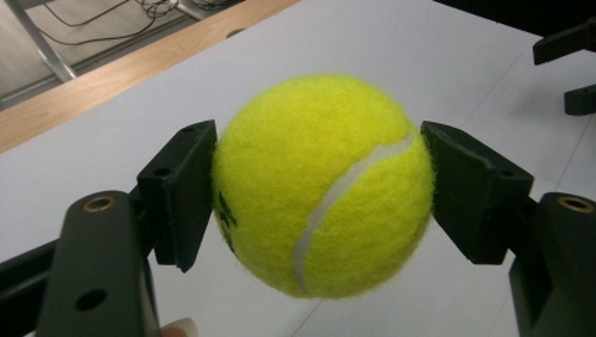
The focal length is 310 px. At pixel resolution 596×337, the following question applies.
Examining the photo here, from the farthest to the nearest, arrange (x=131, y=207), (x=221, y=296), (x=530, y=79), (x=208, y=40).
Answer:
(x=208, y=40) > (x=530, y=79) > (x=221, y=296) > (x=131, y=207)

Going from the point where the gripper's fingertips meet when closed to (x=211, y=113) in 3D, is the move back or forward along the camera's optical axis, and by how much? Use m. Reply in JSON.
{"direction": "forward", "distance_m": 0.207}

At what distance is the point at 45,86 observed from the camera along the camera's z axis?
4.720 ft

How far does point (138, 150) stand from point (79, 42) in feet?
6.154

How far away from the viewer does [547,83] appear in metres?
0.355

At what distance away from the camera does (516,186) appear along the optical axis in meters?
0.075

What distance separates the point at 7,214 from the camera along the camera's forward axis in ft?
0.794

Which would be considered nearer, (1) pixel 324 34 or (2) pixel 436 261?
(2) pixel 436 261

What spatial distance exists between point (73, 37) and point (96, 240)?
218.3 cm

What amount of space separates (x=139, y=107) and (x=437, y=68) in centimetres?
34.5

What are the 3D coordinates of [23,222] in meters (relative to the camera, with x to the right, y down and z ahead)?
(-0.215, 0.042, 0.237)

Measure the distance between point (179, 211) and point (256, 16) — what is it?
48.4 cm

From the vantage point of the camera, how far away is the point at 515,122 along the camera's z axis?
0.313 m

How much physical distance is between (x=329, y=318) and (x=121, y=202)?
0.166 meters

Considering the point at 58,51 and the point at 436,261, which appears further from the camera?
the point at 58,51

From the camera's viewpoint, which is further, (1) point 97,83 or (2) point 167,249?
(1) point 97,83

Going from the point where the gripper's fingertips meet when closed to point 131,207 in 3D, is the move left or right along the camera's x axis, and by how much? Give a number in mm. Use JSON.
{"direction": "left", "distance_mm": 44}

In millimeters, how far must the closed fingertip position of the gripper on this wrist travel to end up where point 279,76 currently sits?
267

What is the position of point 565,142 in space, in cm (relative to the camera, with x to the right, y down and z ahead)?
(26.2, -2.6, 29.6)

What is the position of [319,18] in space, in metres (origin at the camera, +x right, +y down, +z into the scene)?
(0.032, -0.217, 0.439)

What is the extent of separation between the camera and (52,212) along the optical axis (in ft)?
0.796

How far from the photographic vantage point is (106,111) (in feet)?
1.039

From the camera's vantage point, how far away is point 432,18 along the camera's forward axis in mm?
446

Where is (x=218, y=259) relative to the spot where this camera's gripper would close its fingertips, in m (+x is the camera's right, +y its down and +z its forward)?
(-0.062, 0.070, 0.112)

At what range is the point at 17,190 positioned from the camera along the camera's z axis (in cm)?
25.6

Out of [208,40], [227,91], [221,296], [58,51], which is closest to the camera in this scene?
[221,296]
